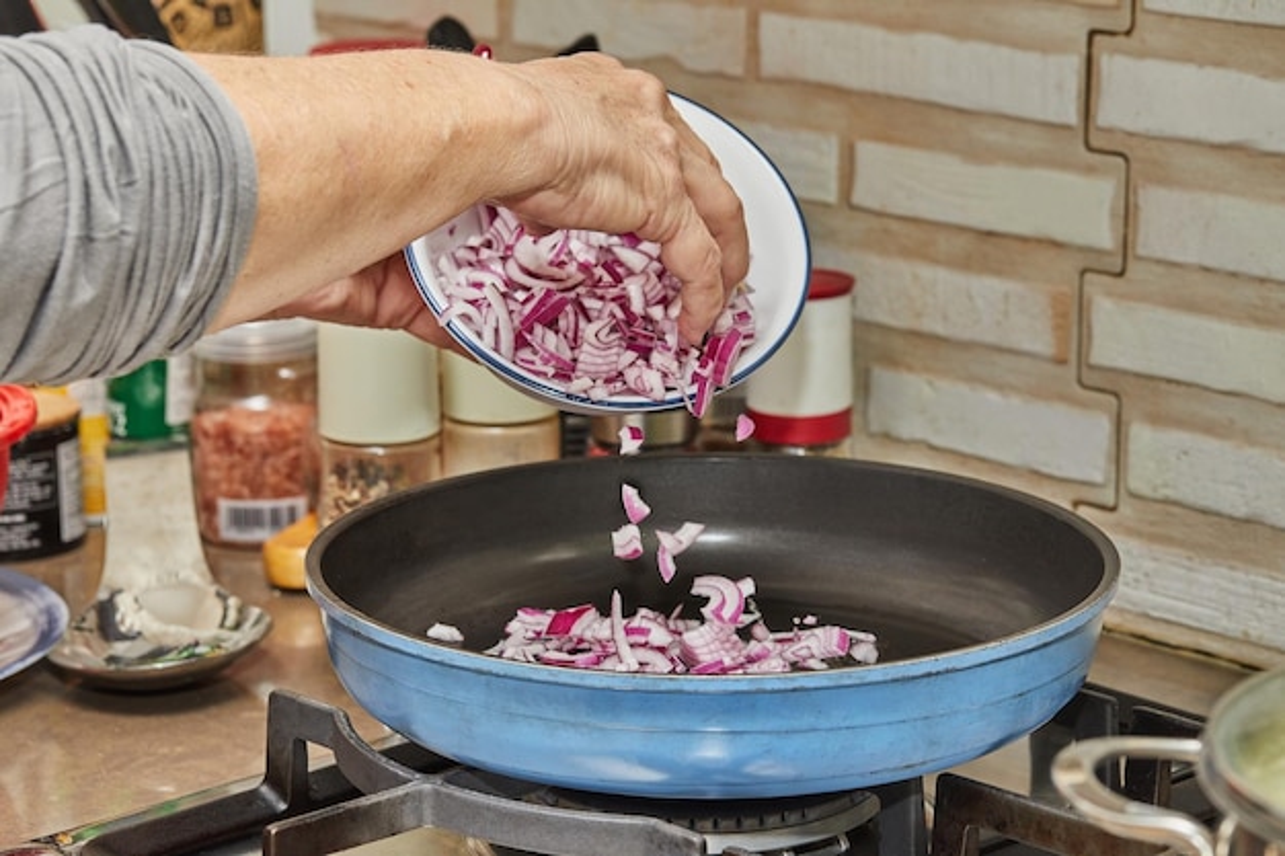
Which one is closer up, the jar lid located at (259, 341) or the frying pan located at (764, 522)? The frying pan
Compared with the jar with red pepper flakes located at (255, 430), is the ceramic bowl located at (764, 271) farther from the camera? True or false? False
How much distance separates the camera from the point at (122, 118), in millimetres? 1022 millimetres
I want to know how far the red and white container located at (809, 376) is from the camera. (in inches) 58.9 inches
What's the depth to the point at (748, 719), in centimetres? 111.7 centimetres
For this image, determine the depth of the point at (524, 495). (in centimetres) 133.5 centimetres
